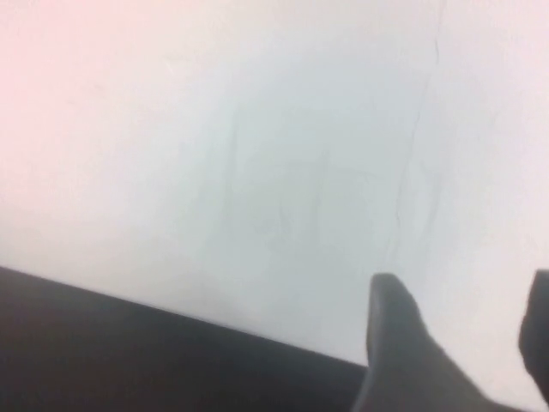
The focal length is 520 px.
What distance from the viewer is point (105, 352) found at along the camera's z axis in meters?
0.366

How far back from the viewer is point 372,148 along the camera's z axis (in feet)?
1.031

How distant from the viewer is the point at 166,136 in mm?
357

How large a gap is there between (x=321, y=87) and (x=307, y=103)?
1.3 cm

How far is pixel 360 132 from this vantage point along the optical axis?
1.024 feet

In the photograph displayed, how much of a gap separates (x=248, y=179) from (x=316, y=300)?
0.101 meters

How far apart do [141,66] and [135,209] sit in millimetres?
108

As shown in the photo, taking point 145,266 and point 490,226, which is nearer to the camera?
point 490,226

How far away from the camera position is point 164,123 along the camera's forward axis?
353mm

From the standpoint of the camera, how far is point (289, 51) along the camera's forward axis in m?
0.306

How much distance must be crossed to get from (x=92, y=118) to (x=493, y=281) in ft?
0.955

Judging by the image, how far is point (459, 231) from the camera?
32.3 centimetres

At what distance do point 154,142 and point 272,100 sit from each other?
94 millimetres

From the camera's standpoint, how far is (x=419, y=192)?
31.9 cm

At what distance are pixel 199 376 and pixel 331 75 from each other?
0.699 ft

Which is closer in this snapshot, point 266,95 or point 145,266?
point 266,95

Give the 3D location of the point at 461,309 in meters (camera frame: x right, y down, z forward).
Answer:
(0.123, 0.060, 0.341)

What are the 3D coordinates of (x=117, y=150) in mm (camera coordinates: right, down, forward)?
(-111, -48, 376)

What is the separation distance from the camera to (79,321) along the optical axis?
1.278 ft

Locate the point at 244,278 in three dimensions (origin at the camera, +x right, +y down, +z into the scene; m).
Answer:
(-0.021, 0.046, 0.388)
